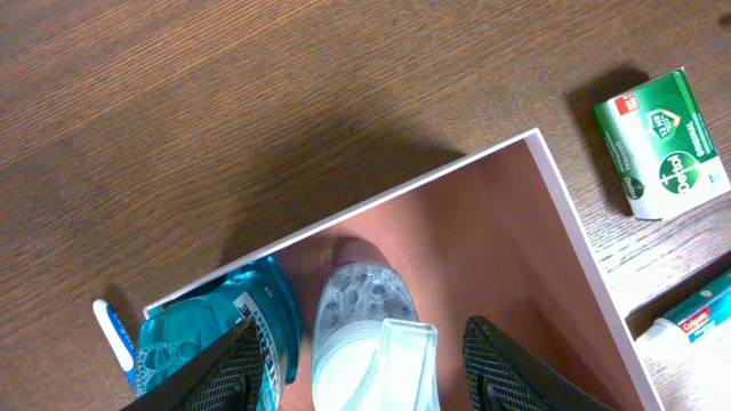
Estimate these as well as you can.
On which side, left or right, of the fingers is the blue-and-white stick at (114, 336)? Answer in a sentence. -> The lateral correction needed for the blue-and-white stick at (114, 336) is to the left.
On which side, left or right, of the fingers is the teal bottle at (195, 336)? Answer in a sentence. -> The lateral correction needed for the teal bottle at (195, 336) is to the left.
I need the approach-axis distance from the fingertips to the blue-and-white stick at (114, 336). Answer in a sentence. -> For the fingertips to be even with the blue-and-white stick at (114, 336), the arm must advance 10.3 cm.
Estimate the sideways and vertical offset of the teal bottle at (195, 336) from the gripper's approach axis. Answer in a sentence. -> In the end effector's frame, pointing the fingers straight at the teal bottle at (195, 336) calls for a shift of 5.6 cm left and 2.1 cm down.
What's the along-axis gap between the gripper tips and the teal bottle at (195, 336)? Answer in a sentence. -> The forward offset of the teal bottle at (195, 336) from the gripper's fingertips along the gripper's axis is 2.0 cm.
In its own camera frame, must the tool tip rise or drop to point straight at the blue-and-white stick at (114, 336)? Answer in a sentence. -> In image space, the end effector points at the blue-and-white stick at (114, 336) after moving down.
